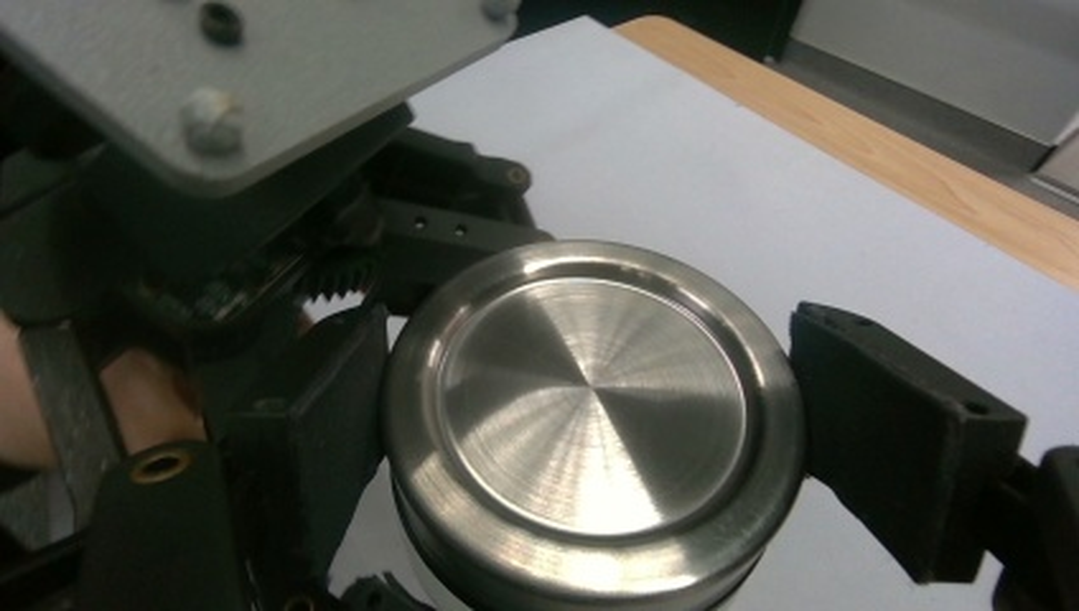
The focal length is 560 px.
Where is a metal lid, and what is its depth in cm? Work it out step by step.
Location: (594, 408)
Edges: (385, 425), (800, 425)
Apparent size = 800 − 385 = 415 px
True size ≈ 6.3 cm
Distance from the camera = focal length × true size / apparent size = 560 × 6.3 / 415 = 8.5 cm
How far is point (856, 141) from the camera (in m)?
0.438
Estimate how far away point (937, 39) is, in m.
1.447
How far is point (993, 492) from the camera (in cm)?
6.6
